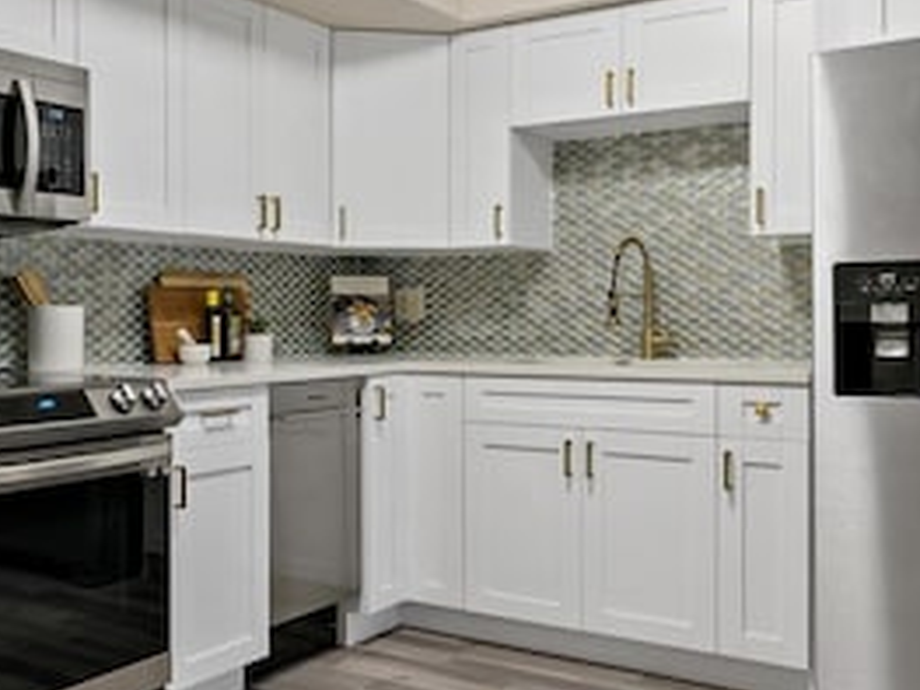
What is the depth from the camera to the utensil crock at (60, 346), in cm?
327.5
